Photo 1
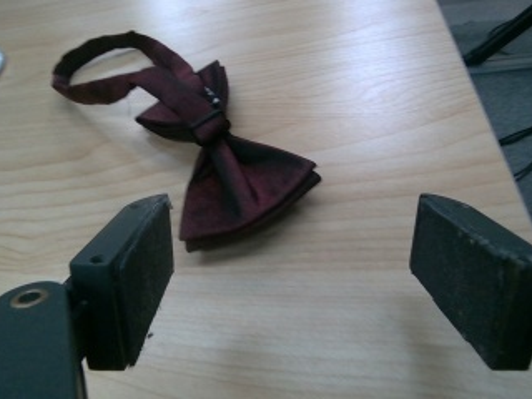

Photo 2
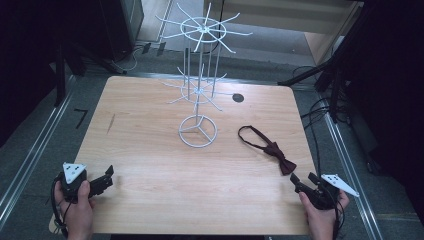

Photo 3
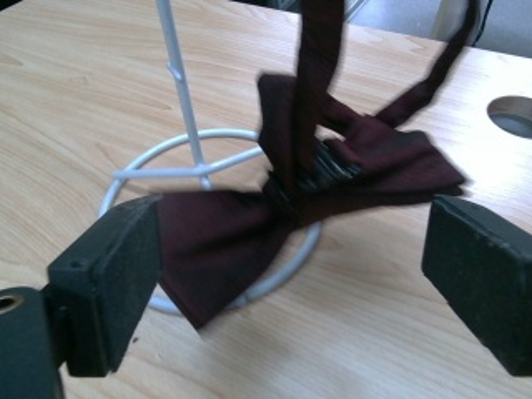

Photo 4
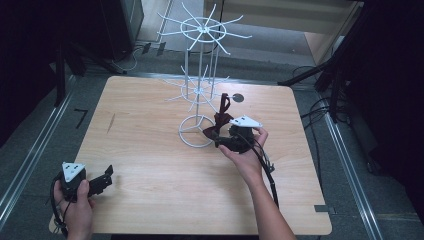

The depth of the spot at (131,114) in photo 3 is 286 millimetres.
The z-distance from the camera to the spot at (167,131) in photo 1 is 192 millimetres.
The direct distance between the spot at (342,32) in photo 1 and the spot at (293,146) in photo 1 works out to 107 millimetres.
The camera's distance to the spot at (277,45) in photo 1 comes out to 238 millimetres.
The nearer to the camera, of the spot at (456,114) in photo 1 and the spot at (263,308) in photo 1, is the spot at (263,308) in photo 1.
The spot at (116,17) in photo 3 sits 393 millimetres from the camera.
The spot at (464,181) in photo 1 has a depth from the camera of 141 millimetres.
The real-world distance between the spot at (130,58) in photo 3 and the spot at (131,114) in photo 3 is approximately 85 millimetres.
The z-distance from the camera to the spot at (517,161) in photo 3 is 234 millimetres.
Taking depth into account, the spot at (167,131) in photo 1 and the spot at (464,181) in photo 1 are 143 millimetres apart.
